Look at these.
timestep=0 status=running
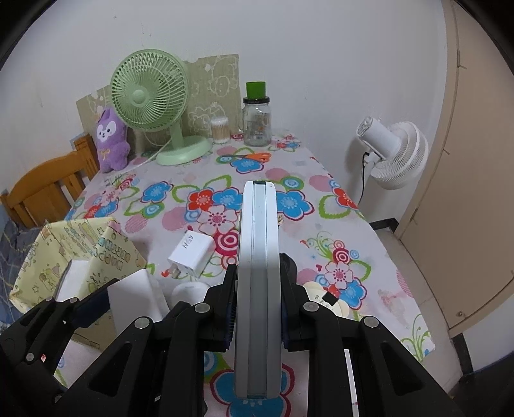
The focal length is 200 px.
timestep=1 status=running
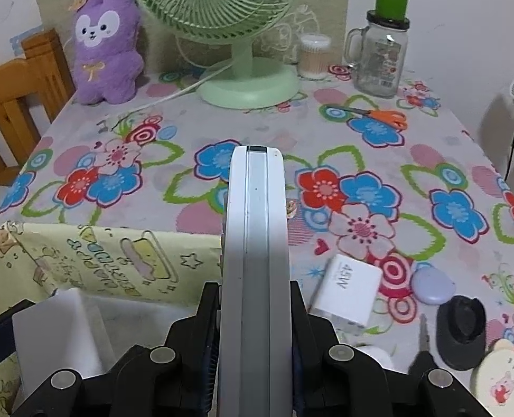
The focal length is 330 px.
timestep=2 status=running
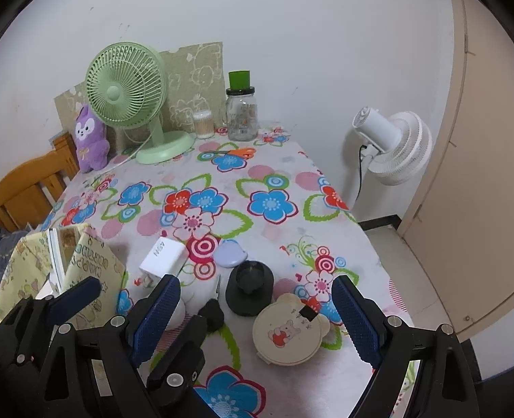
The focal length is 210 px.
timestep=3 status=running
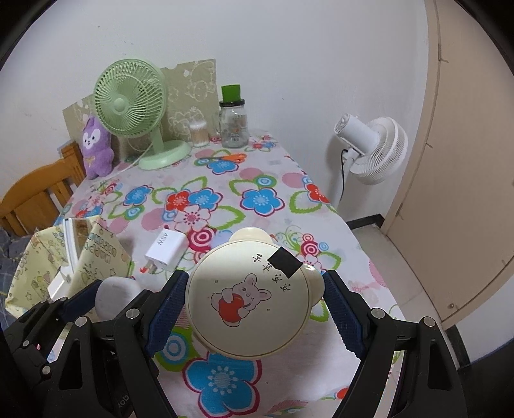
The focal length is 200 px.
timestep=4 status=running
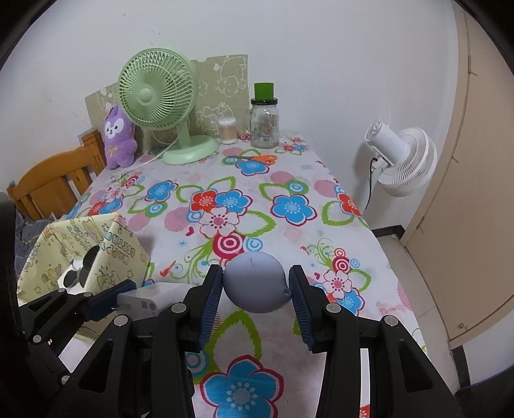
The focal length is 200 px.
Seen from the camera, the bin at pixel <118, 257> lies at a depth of 189 mm.
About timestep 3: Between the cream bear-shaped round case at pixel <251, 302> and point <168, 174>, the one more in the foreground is the cream bear-shaped round case at pixel <251, 302>.
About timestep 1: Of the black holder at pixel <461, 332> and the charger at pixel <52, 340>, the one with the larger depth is the black holder.
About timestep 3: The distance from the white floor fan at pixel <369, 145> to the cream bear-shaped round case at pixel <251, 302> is 698 mm.
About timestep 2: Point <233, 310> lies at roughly 212 mm from the camera.
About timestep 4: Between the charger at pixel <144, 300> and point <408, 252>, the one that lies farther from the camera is point <408, 252>.
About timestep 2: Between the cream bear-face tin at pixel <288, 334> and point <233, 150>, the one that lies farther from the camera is point <233, 150>.
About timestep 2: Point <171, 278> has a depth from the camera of 102 mm.
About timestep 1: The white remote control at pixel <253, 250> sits 99 mm from the camera.
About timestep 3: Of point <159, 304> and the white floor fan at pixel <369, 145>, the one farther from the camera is the white floor fan at pixel <369, 145>.
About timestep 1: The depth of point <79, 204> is 346 mm.
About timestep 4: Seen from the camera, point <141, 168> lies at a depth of 503 mm.
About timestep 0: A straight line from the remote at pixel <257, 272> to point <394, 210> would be 1367 mm long.
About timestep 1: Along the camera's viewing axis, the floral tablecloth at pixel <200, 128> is 442 mm out.
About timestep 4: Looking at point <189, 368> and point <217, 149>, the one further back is point <217, 149>.
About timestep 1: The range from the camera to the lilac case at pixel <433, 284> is 261 mm.
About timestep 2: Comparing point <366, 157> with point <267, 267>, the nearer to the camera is point <267, 267>.
